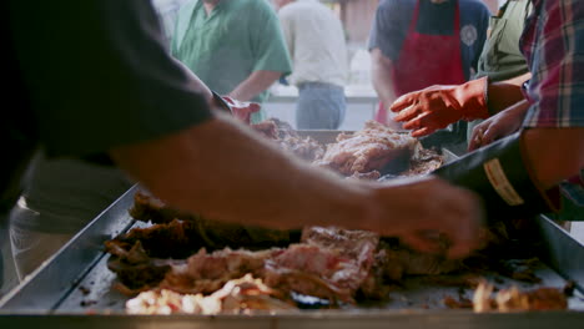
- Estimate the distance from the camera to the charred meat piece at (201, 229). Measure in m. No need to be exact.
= 1.7
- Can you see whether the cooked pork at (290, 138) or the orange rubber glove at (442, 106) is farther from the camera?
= cooked pork
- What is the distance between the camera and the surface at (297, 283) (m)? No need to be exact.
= 1.5
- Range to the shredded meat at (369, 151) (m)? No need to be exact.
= 2.1
